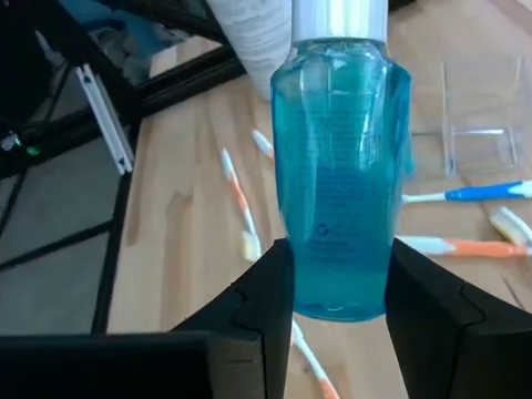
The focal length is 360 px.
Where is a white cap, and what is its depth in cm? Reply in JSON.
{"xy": [326, 18], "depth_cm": 8.2}
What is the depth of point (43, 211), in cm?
198.2
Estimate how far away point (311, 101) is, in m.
0.084
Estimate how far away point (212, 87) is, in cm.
54.5
